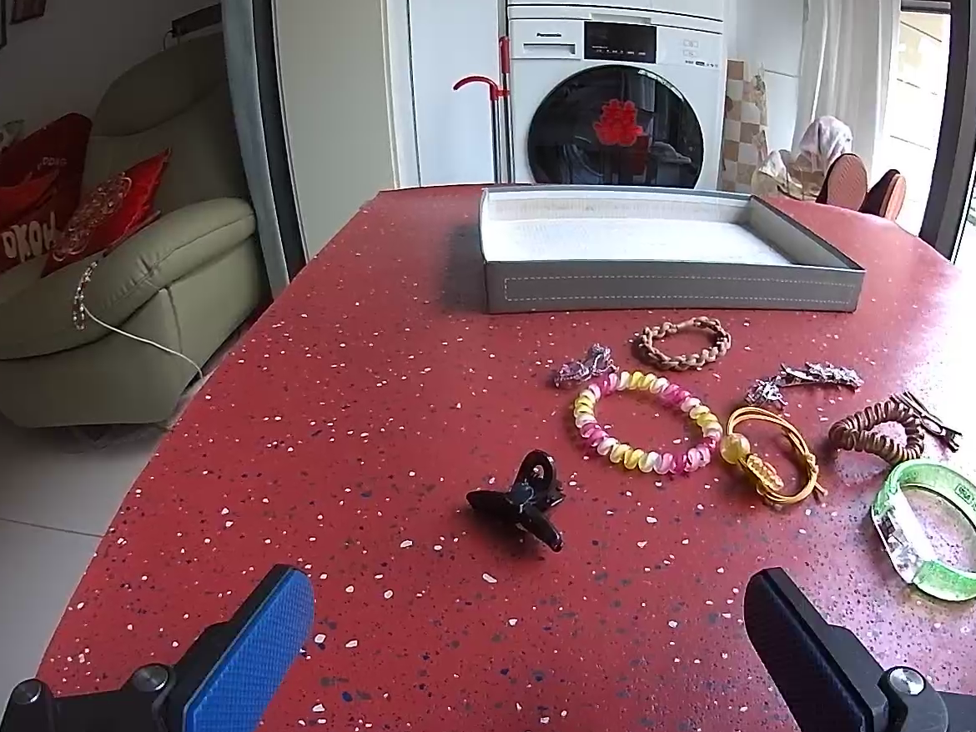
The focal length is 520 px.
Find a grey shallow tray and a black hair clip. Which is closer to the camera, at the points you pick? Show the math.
Grey shallow tray: at (545, 266), depth ~ 31.2 cm
Black hair clip: at (536, 488), depth ~ 19.2 cm
Comparison: 19.2 < 31.2
Closer to the camera: black hair clip
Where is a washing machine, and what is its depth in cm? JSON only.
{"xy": [620, 101], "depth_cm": 118.2}
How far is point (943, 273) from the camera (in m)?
0.448
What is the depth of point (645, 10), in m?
1.012
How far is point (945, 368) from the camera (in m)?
0.287
